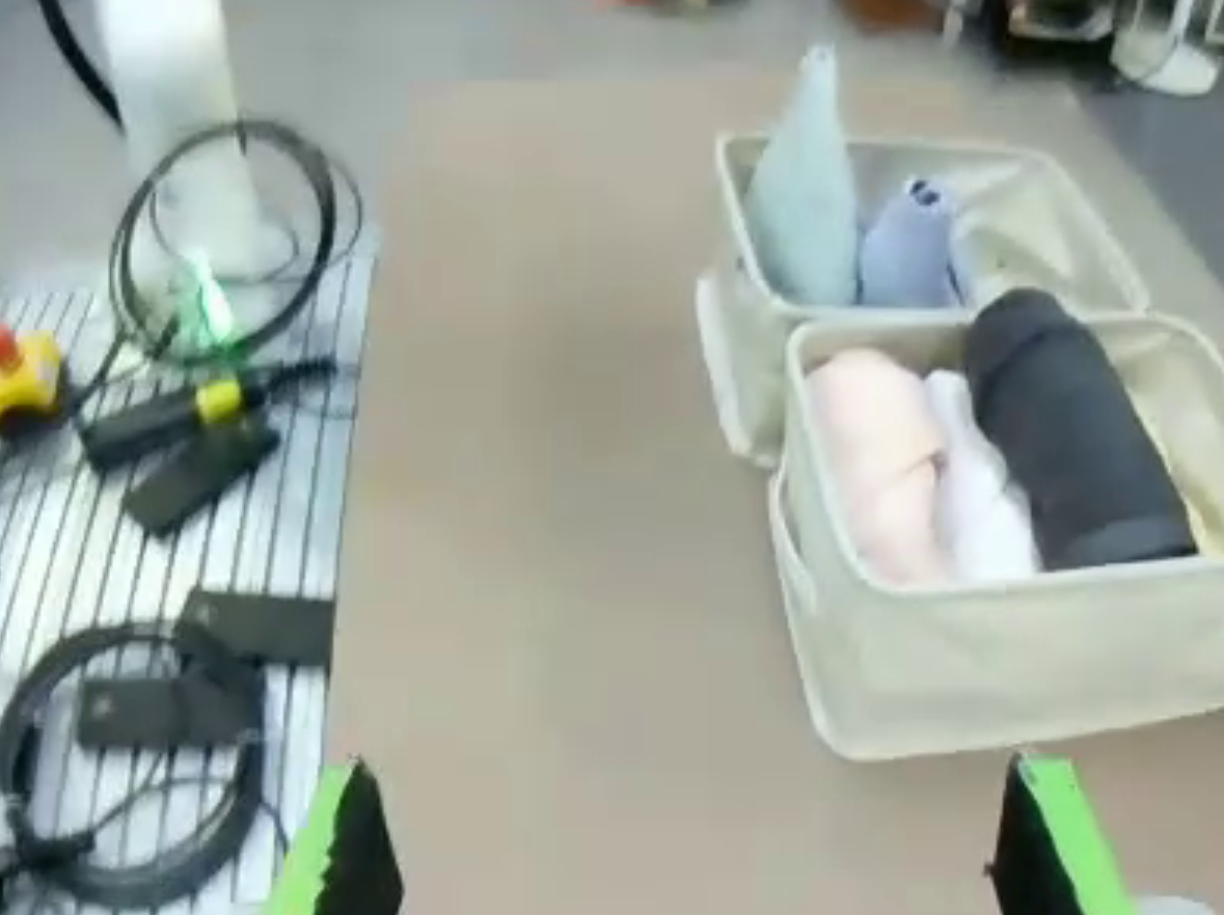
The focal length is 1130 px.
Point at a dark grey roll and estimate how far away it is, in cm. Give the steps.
Location: (1051, 399)
Edge pixels: (1011, 465), (1132, 408)
Size in pixels = √((1132 - 1011)² + (465 - 408)²) = 134 px
Actual size ≈ 7.6 cm
Depth = focal length · actual size / size in pixels = 1130 · 7.6 / 134 = 64.1 cm
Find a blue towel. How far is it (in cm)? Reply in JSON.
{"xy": [904, 250], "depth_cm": 74.6}
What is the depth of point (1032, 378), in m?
0.614
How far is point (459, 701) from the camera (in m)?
0.633
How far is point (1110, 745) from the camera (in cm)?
61.7
